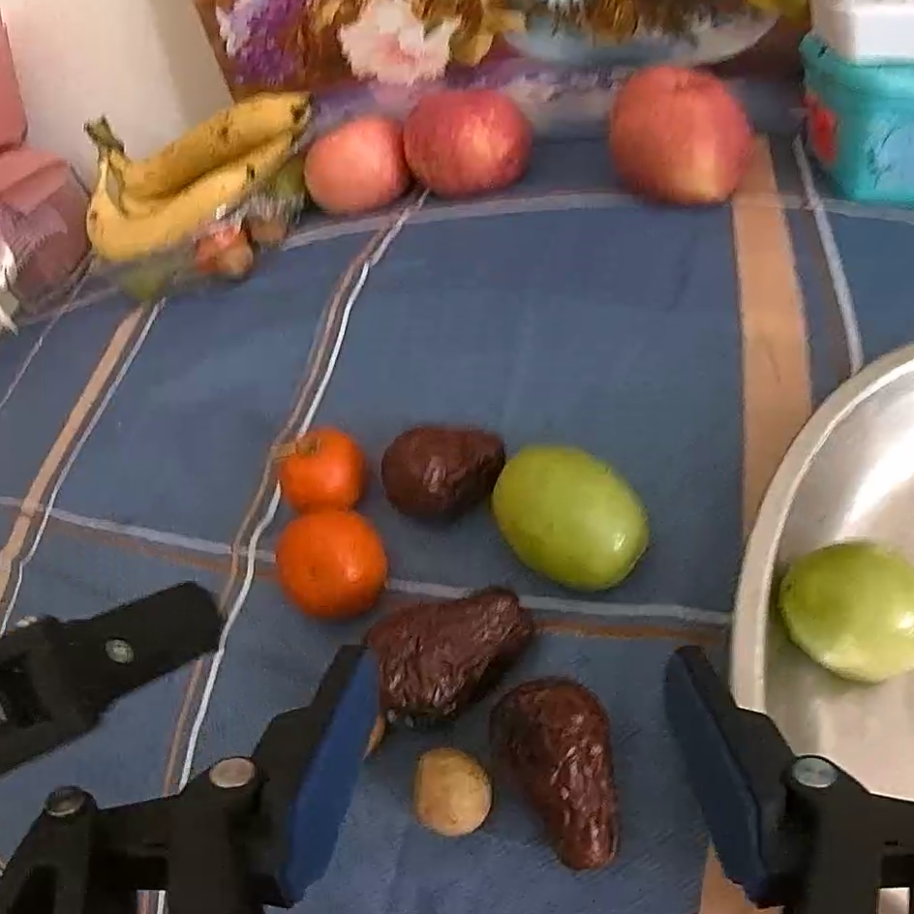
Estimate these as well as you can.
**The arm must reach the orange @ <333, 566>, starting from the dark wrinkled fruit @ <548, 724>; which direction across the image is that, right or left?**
left

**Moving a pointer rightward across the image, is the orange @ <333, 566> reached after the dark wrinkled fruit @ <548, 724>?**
no

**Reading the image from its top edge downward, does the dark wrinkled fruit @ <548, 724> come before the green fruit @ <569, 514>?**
no

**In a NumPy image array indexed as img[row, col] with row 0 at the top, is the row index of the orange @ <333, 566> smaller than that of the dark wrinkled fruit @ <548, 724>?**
yes

